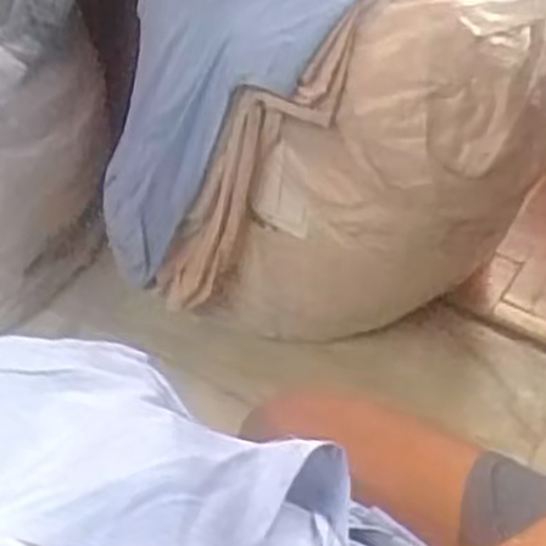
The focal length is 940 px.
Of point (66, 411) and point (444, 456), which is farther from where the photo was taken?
point (444, 456)

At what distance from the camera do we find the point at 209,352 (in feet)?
4.279

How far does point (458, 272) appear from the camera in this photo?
1.184 m

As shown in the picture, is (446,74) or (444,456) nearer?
(444,456)

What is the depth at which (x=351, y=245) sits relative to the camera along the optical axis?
1120mm

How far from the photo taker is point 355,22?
0.961 metres

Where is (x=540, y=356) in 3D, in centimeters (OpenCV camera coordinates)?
(37.6, 11.8, 131.6)

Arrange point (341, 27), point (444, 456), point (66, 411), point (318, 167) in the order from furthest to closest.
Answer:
point (318, 167), point (341, 27), point (444, 456), point (66, 411)

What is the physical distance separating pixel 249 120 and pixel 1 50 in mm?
291

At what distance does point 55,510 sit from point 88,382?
9.5cm

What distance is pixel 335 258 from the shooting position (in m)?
1.146

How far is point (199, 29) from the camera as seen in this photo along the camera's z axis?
112.6cm

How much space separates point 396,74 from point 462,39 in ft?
0.265

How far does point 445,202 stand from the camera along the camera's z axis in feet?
3.406

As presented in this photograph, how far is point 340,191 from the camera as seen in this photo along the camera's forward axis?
1.065 metres

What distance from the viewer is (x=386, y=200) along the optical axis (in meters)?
1.051

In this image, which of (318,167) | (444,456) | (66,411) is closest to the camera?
(66,411)

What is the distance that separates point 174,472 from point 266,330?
91.3cm

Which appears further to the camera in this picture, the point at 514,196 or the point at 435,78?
the point at 514,196

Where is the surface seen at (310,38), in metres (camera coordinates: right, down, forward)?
(0.040, -0.253, 1.001)

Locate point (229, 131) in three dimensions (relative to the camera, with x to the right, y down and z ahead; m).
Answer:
(-0.049, -0.160, 1.055)

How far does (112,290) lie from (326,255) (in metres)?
0.340

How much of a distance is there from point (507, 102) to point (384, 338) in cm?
40.6
